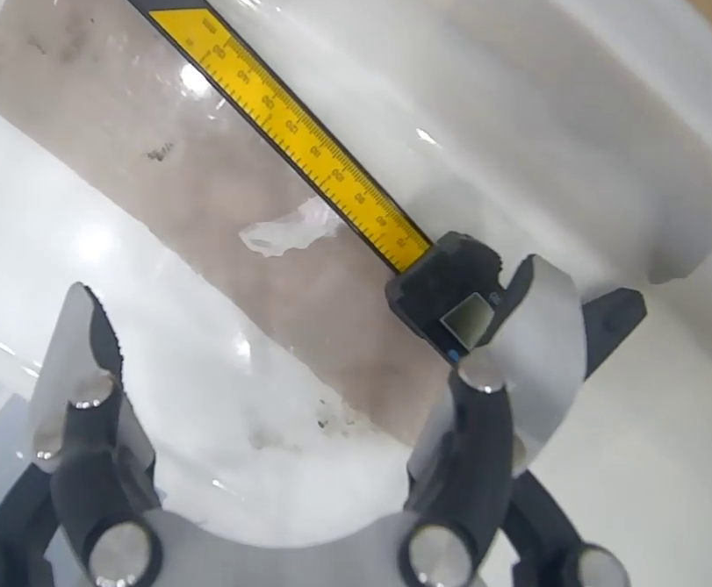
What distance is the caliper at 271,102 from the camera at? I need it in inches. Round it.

I'd say 5 in.

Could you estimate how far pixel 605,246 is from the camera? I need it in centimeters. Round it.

It's 15 cm away.

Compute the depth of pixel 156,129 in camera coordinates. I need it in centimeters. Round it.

It's about 13 cm away.

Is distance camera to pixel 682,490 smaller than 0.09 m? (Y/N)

N.

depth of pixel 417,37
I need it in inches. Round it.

About 5 in from the camera.

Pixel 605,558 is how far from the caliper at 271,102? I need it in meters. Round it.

Looks like 0.13 m.

